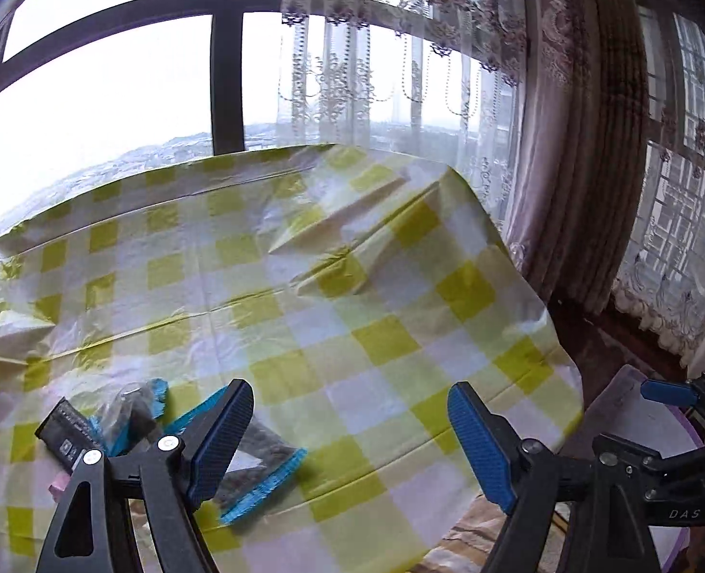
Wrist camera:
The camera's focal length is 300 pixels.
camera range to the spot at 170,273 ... 14.0 inches
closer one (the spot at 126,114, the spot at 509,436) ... the spot at 509,436
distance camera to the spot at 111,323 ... 11.3 inches
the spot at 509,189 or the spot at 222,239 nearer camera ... the spot at 222,239
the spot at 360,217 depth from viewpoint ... 15.0 inches
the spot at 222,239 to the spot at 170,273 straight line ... 3.7 inches
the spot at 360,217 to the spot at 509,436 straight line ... 13.4 inches
